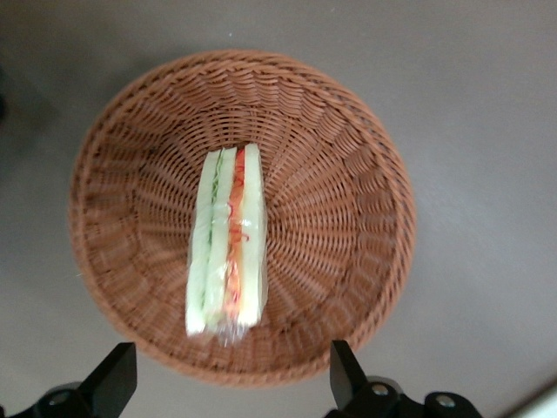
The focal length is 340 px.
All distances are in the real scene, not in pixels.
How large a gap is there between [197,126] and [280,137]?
0.072m

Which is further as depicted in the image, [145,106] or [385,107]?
[385,107]

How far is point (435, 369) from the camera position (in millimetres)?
355

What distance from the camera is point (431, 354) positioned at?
1.155 feet

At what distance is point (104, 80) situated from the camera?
12.08 inches

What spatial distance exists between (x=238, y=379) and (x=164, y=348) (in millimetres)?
74

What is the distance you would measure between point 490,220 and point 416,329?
130 millimetres

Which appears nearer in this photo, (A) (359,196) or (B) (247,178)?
(B) (247,178)

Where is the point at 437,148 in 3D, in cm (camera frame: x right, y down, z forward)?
(14.2, -5.9, 30.6)

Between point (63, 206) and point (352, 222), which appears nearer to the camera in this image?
point (352, 222)

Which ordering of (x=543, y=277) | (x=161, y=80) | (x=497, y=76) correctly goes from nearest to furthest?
(x=161, y=80) → (x=497, y=76) → (x=543, y=277)

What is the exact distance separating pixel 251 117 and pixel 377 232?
148mm

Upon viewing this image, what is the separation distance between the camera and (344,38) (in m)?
0.290

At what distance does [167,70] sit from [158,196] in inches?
4.38

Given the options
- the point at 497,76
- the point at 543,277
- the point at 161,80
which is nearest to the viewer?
the point at 161,80

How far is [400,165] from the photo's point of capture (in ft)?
0.853

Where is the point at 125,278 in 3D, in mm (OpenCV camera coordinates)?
(-143, 60, 310)

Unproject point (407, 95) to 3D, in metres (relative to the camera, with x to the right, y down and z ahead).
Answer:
(0.112, -0.105, 0.297)

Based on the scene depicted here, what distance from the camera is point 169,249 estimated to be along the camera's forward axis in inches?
12.58

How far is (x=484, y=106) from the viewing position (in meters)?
0.296

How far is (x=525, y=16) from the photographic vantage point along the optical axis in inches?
11.00

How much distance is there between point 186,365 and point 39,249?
19.8cm

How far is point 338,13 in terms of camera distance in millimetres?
286
